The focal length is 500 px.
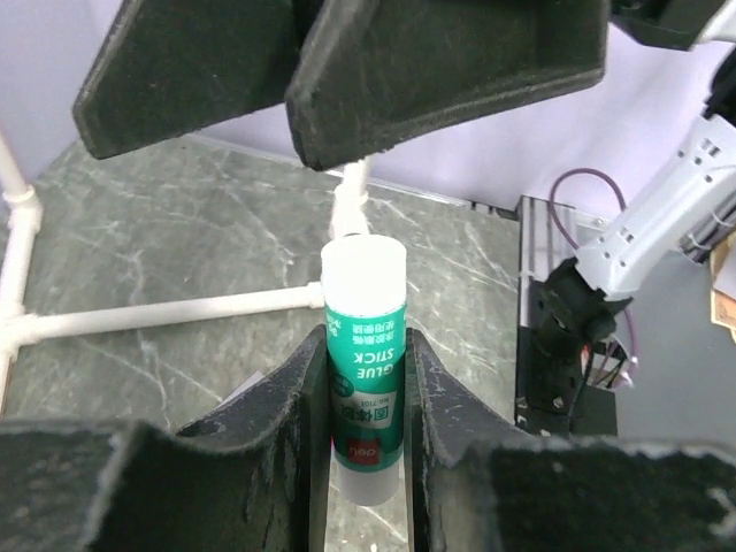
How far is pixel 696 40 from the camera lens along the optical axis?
231 mm

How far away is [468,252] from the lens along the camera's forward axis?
74.0 centimetres

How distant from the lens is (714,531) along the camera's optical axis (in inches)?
1.18

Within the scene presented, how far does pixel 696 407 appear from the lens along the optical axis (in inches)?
24.15

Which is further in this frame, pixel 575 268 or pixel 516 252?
pixel 516 252

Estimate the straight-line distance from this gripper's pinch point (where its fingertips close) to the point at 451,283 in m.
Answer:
0.559

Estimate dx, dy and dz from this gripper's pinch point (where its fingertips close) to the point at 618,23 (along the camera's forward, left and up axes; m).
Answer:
(0.069, -0.112, 0.133)

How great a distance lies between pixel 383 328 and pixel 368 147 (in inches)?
1.78

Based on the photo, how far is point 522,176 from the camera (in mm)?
808

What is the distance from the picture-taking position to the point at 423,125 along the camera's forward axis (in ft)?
0.294

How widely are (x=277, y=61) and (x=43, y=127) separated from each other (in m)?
0.731

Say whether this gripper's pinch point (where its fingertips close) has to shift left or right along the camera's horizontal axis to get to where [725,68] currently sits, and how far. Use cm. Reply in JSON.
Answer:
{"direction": "right", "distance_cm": 29.2}

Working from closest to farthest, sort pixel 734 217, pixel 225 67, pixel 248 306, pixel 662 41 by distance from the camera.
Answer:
1. pixel 225 67
2. pixel 662 41
3. pixel 248 306
4. pixel 734 217

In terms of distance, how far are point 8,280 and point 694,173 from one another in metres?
0.724

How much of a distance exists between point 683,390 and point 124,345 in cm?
69.8

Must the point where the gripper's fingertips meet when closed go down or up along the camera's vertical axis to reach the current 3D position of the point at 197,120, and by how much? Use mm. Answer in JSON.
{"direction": "up", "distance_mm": 61}

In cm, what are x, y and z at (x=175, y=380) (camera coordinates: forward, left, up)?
(55.7, 21.2, -11.5)

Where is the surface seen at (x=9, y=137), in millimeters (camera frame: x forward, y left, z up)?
(674, 471, 183)

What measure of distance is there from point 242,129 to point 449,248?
0.403m

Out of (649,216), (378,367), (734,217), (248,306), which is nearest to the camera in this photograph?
(378,367)

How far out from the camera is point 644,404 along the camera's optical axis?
23.89 inches

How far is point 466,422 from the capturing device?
0.080 meters

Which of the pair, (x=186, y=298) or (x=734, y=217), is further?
(x=734, y=217)

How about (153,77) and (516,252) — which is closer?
(153,77)

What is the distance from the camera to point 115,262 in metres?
0.648

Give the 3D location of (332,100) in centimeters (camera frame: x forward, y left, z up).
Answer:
(7.4, 0.5, 2.6)
